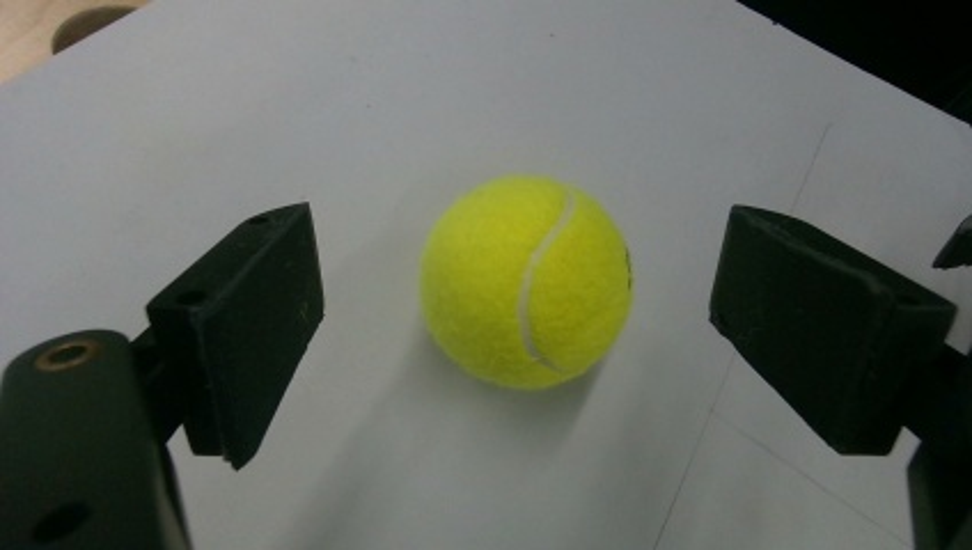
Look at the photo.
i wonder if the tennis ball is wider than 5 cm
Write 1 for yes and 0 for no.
1
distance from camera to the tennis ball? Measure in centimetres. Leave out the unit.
13.1
